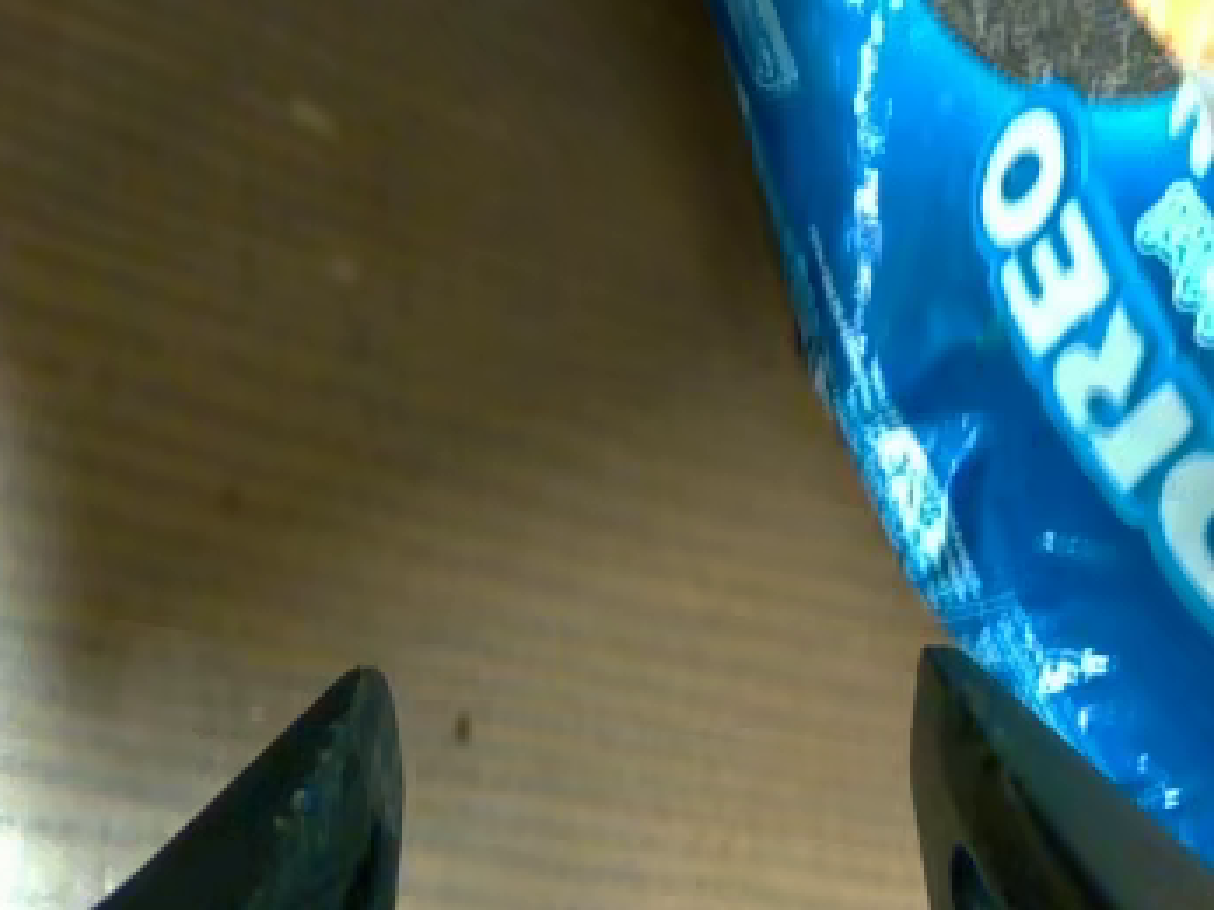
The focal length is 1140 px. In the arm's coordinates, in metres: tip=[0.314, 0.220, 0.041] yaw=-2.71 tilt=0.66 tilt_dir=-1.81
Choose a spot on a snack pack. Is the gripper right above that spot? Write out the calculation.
Snack pack: at (1026, 246)
Going straight down, the gripper lands at: (452, 650)
Error right in the picture ~ 0.059 m
Error up in the picture ~ 0.050 m
Picture right, in the arm's axes = (cos(yaw), sin(yaw)) = (cos(-2.71), sin(-2.71)) = (-0.908, -0.418)
Picture up, in the arm's axes = (-sin(yaw), cos(yaw)) = (0.418, -0.908)
Move = error right * picture right + error up * picture up = 0.059 * (-0.908, -0.418) + 0.050 * (0.418, -0.908) = (-0.033, -0.070) m
Target = tip + move = (0.314, 0.220) + (-0.033, -0.070) = (0.281, 0.150) m
Distance to move = sqrt((-0.033)**2 + (-0.070)**2) = 0.077 m
Lined up (within 0.02 m)? 0.077 >= 0.02, so no
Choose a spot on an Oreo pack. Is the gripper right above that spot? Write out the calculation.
Oreo pack: at (1026, 320)
Going straight down, the gripper lands at: (452, 650)
Error right in the picture ~ 0.060 m
Error up in the picture ~ 0.040 m
Picture right, in the arm's axes = (cos(yaw), sin(yaw)) = (cos(-2.71), sin(-2.71)) = (-0.908, -0.418)
Picture up, in the arm's axes = (-sin(yaw), cos(yaw)) = (0.418, -0.908)
Move = error right * picture right + error up * picture up = 0.060 * (-0.908, -0.418) + 0.040 * (0.418, -0.908) = (-0.038, -0.061) m
Target = tip + move = (0.314, 0.220) + (-0.038, -0.061) = (0.276, 0.159) m
Distance to move = sqrt((-0.038)**2 + (-0.061)**2) = 0.072 m
Lined up (within 0.02 m)? 0.072 >= 0.02, so no
